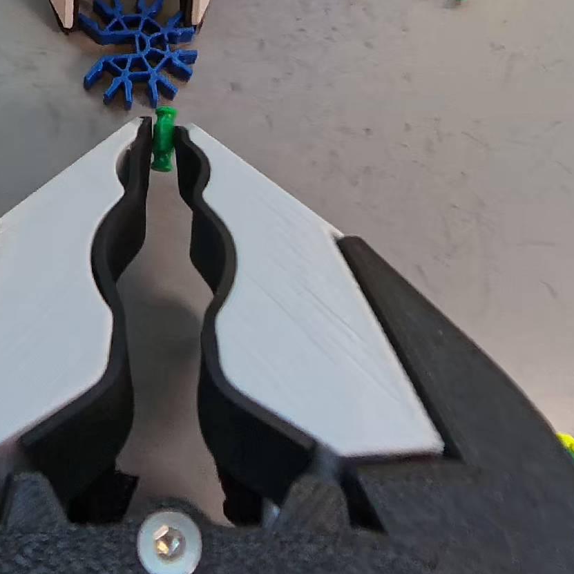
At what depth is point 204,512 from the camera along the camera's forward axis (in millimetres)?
149

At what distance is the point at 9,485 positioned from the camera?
62mm

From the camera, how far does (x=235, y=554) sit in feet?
0.186

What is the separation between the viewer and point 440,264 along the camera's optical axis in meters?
0.185

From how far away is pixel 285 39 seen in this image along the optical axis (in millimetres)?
175

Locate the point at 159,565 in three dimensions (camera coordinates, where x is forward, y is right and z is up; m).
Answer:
(0.056, -0.013, -0.025)

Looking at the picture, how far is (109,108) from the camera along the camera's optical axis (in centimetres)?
15.2

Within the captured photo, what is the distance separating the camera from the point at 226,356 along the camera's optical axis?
0.255 feet

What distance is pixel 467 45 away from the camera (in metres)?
0.199

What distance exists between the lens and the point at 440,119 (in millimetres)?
192
